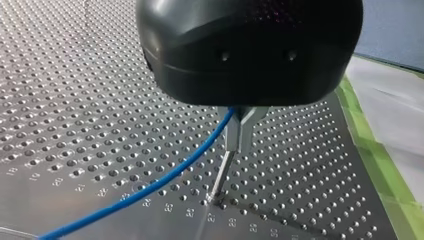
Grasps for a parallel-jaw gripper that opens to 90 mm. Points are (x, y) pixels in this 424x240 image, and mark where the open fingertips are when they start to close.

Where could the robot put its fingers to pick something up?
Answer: [[189, 138], [221, 167]]

